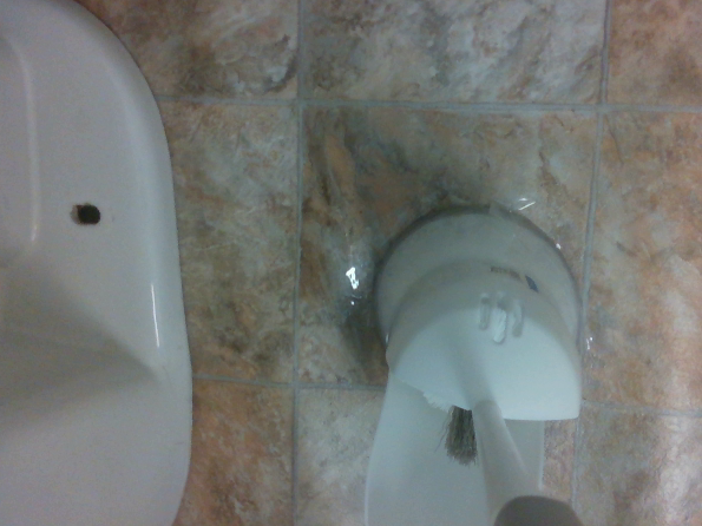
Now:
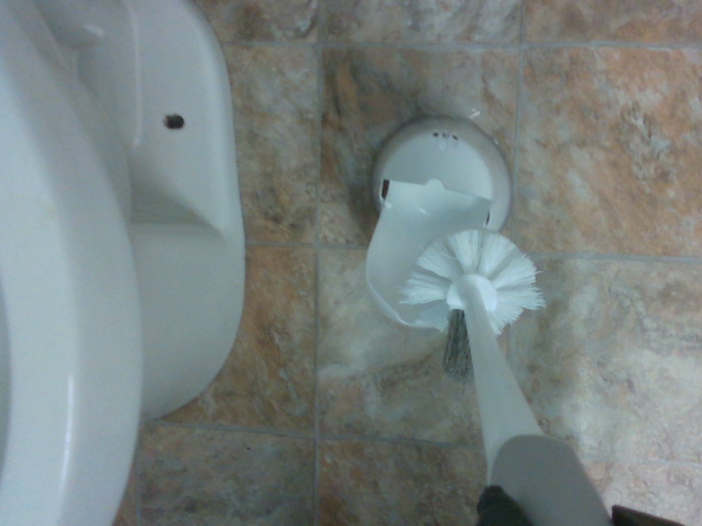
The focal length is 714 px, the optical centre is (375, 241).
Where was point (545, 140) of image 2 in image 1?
[633, 246]
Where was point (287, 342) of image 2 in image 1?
[255, 515]
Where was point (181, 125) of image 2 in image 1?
[96, 220]
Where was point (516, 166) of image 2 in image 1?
[587, 283]
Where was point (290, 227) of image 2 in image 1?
[257, 358]
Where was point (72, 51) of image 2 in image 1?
out of view
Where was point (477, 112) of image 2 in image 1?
[530, 202]
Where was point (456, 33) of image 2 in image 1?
[502, 88]
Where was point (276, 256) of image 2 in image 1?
[239, 397]
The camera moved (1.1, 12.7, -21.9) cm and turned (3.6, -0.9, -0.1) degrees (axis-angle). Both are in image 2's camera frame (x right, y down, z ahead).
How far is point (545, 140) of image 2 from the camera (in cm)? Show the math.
Match in image 1: (633, 246)
Lens distortion: small
Corrected for the turn = (633, 246) rotated by (-3.6, 0.9, 0.1) degrees = (646, 292)
Shift in y = 292 - 140 = 152 px
Pixels from centre = 292 - 241 = 51 px
Depth = (focal length * move down - pixels from centre * move ahead) / shift = (714 * 12.7 - 51 * (-21.9)) / 152 = (9067.8 - (-1116.9)) / 152 = 10184.7 / 152 = 67.0 cm
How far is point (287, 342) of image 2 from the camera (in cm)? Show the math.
Match in image 1: (255, 515)
Lens distortion: small
Corrected for the turn = (255, 515) rotated by (-3.6, 0.9, 0.1) degrees = (263, 567)
Shift in y = 567 - 342 = 225 px
Pixels from centre = 567 - 241 = 326 px
Depth = (focal length * move down - pixels from centre * move ahead) / shift = (714 * 12.7 - 326 * (-21.9)) / 225 = (9067.8 - (-7139.4)) / 225 = 16207.2 / 225 = 72.0 cm
